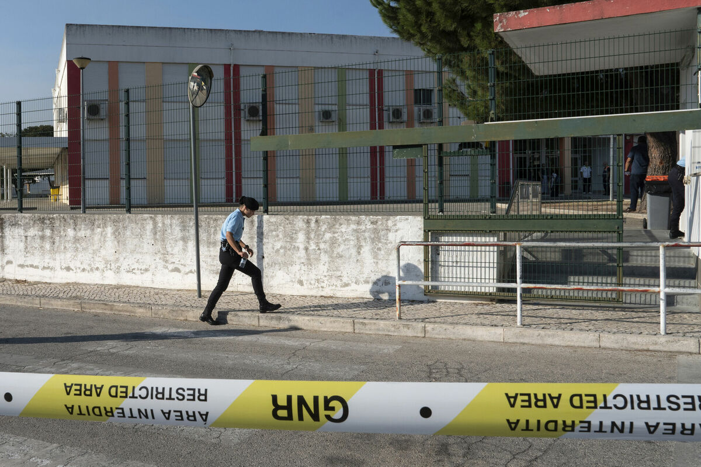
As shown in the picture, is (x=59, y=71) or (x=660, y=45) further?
(x=59, y=71)

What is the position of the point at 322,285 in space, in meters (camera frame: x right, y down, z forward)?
(-0.43, 0.80, 10.20)

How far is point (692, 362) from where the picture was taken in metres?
6.31

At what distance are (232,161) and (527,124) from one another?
5066 millimetres

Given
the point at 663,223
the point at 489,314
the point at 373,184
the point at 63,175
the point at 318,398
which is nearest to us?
the point at 318,398

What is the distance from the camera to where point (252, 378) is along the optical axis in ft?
19.2

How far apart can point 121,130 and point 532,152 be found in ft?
23.2

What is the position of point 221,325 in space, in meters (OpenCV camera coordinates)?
(-1.70, 1.21, 8.77)

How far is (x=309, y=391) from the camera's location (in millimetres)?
2715

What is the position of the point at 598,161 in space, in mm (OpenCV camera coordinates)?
(3254, -943, 8727)

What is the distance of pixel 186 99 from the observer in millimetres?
11695

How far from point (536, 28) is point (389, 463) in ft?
28.7

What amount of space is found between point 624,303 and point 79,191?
31.8ft

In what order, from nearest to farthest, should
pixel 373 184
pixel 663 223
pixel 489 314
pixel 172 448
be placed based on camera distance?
pixel 172 448, pixel 489 314, pixel 373 184, pixel 663 223

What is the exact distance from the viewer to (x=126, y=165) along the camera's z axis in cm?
1188

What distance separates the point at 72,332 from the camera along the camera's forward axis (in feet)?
26.3

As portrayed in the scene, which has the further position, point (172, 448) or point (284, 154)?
point (284, 154)

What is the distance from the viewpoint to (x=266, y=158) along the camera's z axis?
1080 cm

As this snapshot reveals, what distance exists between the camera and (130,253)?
37.7ft

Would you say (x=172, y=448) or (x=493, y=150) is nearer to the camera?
(x=172, y=448)

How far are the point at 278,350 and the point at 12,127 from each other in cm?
901

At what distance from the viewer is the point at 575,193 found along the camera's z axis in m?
9.05

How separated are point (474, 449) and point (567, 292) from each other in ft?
17.2
